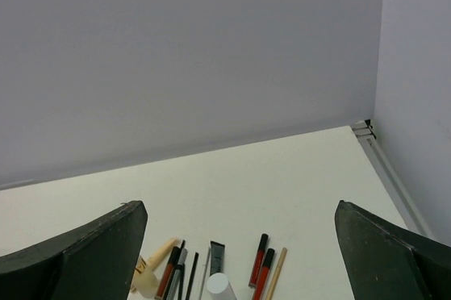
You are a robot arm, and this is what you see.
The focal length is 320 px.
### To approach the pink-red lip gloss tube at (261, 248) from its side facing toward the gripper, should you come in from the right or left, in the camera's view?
left

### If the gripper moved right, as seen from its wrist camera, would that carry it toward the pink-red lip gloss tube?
yes

